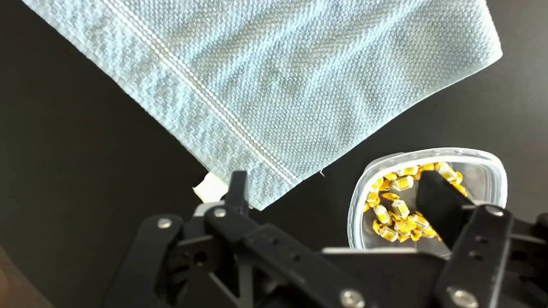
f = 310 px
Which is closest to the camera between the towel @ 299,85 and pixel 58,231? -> towel @ 299,85
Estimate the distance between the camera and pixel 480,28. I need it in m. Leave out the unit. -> 0.300
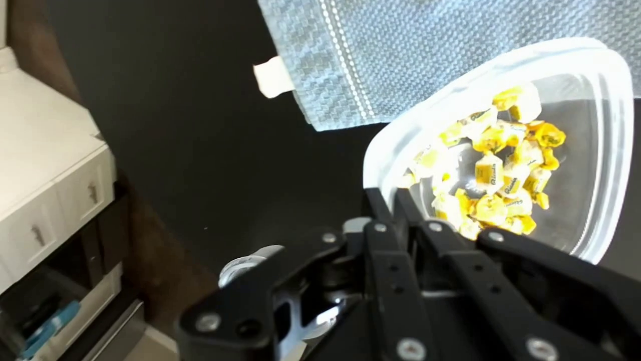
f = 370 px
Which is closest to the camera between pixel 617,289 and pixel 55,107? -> pixel 617,289
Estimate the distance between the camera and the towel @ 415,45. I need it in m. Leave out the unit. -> 0.295
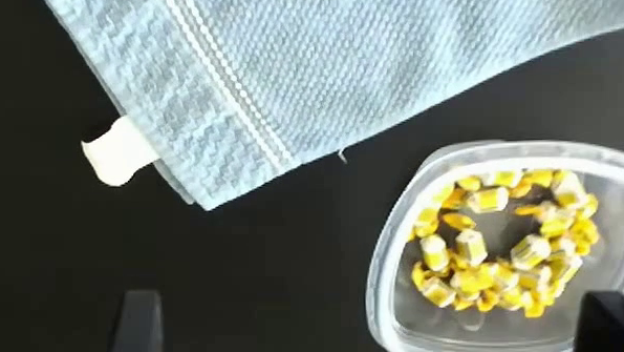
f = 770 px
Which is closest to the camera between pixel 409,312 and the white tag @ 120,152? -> white tag @ 120,152
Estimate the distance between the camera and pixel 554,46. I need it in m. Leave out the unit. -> 0.470
